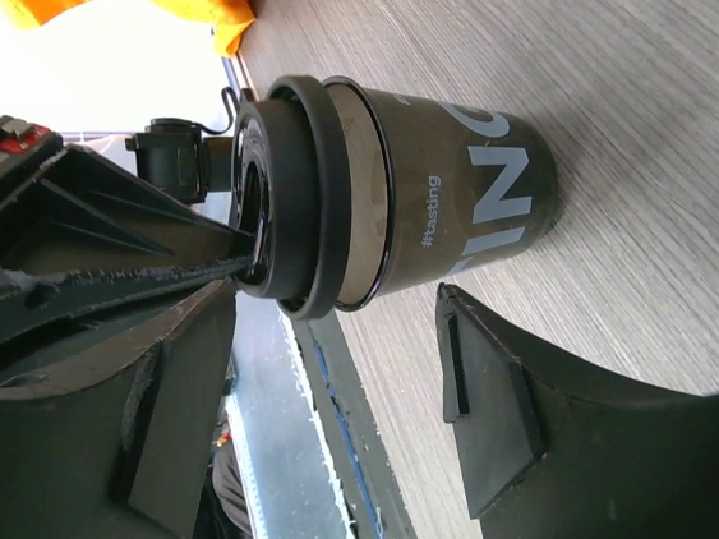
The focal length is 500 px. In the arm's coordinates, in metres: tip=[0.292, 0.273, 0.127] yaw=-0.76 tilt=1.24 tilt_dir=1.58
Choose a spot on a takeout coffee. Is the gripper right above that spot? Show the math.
Takeout coffee: at (442, 201)
Where the gripper would land: (591, 263)
Error right in the picture ≈ -0.006 m
Error up in the picture ≈ 0.026 m
Picture right, in the arm's axes = (cos(yaw), sin(yaw)) = (cos(-0.76), sin(-0.76)) = (0.725, -0.689)
Picture up, in the arm's axes = (-sin(yaw), cos(yaw)) = (0.689, 0.725)
Move = error right * picture right + error up * picture up = -0.006 * (0.725, -0.689) + 0.026 * (0.689, 0.725) = (0.014, 0.023) m
Target = tip + move = (0.292, 0.273) + (0.014, 0.023) = (0.306, 0.296) m
Distance to move = sqrt(0.014^2 + 0.023^2) = 0.027 m
Lined up (within 0.02 m)? 0.027 >= 0.02, so no
